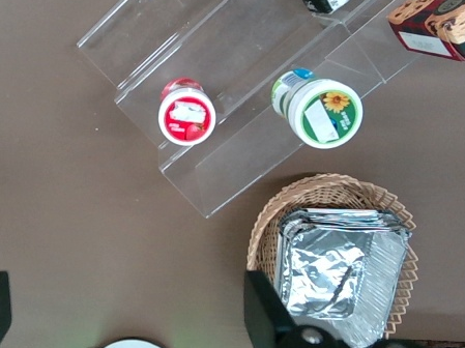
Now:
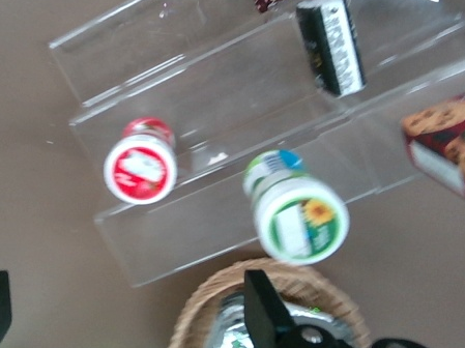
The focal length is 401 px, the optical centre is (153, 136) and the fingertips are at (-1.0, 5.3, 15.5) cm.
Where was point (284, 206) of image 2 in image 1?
[309, 103]
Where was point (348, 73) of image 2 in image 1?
out of view
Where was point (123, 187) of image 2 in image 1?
[178, 134]
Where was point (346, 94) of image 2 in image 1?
[336, 9]
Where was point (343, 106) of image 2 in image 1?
[335, 20]
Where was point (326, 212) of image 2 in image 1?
[343, 99]
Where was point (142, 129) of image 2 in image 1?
[177, 87]
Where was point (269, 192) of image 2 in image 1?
[294, 98]
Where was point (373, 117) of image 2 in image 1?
[365, 24]
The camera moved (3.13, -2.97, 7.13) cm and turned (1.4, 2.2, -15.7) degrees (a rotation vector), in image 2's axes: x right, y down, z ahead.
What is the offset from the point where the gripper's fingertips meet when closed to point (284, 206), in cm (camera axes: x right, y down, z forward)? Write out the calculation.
Same point in image 1: (309, 103)
Lens distortion: small
Corrected for the turn = (309, 103) rotated by (-1.4, -2.2, 15.7) degrees = (293, 154)
Disparity in y = 154 − 206 = -52 px
Pixels from centre = 154 − 136 = 18 px
Depth = (focal length × move down − pixels from centre × move ahead) / disparity = (401 × (-2.97) − 18 × 7.13) / (-52) = (-1190.97 − 128.34) / (-52) = -1319.31 / (-52) = 25.4 cm
Right of the camera = (x − centre x) × depth / focal length = (284 − 153) × 25.4 / 401 = 8.3 cm
Down from the camera = (y − centre y) × depth / focal length = (206 − 136) × 25.4 / 401 = 4.4 cm
From the fingertips = (right, down, depth) − fingertips = (8.3, 4.4, 25.4) − (-1.0, 5.3, 15.5) = (9.3, -0.9, 9.9) cm
Would closing now pinch that exact spot? no
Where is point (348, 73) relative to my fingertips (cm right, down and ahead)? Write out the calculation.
Same point in image 1: out of view, so can't triangulate
Depth by eye ≈ 31.1 cm
Right of the camera = (x − centre x) × depth / focal length = (348 − 153) × 31.1 / 401 = 15.1 cm
Down from the camera = (y − centre y) × depth / focal length = (73 − 136) × 31.1 / 401 = -4.9 cm
From the fingertips = (right, down, depth) − fingertips = (15.1, -4.9, 31.1) − (-1.0, 5.3, 15.5) = (16.1, -10.2, 15.6) cm
Would closing now pinch that exact spot? no
